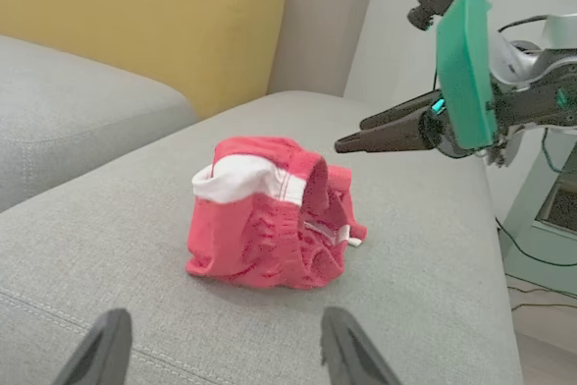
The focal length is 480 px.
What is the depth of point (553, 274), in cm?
131.5
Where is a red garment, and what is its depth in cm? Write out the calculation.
Location: (274, 227)
Opposite edges: (273, 286), (283, 139)
Size in the image = √((283 − 273)² + (286 − 139)²) = 147 px
Physical size ≈ 11.6 cm
Distance from the camera = focal length × physical size ÷ size in the image = 480 × 11.6 ÷ 147 = 37.9 cm
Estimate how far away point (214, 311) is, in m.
0.390
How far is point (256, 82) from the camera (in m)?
1.211
